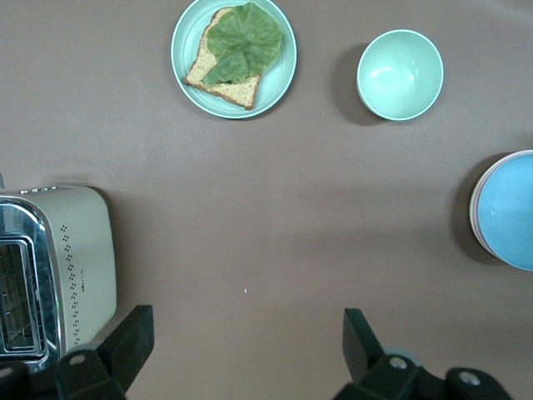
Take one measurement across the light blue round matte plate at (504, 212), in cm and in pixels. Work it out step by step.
Physical span: about 17.5 cm
Opposite edges: (504, 158), (504, 261)
Span in pixels = 261 - 158 = 103 px
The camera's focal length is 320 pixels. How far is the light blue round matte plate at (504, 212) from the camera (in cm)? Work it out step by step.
Distance = focal length * physical span / span in pixels = 320 * 17.5 / 103 = 54.4 cm
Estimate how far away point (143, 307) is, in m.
0.15
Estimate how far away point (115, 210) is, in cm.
55.7
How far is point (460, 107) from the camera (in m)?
0.55
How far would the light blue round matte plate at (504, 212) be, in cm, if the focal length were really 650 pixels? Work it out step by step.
Distance = focal length * physical span / span in pixels = 650 * 17.5 / 103 = 110.4 cm
